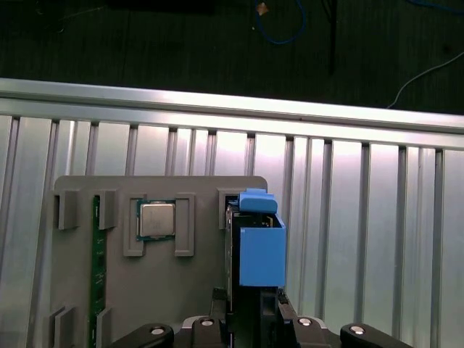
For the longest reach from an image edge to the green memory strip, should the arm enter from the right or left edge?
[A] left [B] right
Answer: B
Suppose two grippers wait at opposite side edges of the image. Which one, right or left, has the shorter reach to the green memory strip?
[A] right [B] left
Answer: B
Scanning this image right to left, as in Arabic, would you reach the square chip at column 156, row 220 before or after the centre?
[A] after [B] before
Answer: A
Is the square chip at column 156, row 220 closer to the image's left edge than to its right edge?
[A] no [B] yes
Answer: B
